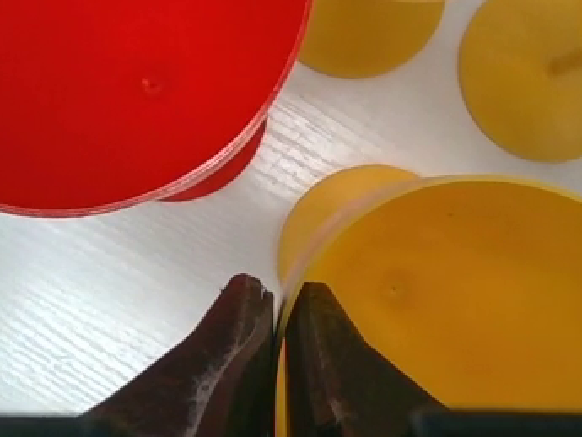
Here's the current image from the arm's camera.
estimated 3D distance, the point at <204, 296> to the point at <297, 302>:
16.2cm
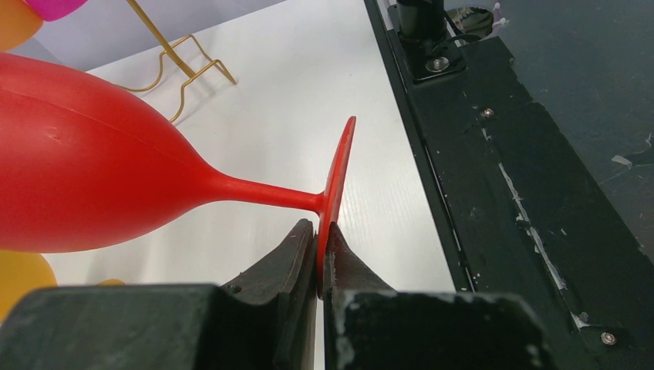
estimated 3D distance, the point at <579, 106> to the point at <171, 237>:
49.1cm
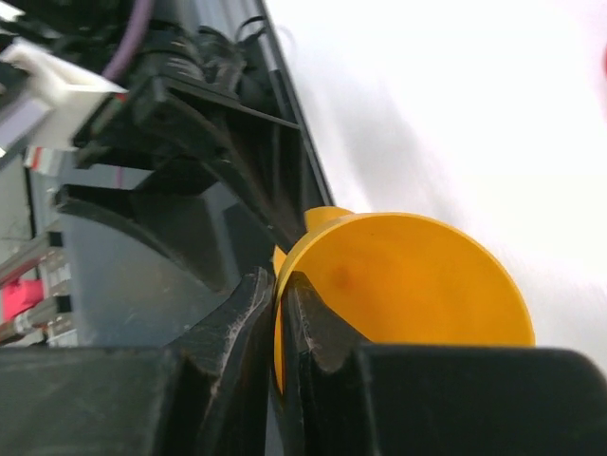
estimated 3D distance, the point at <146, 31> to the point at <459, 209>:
29.6cm
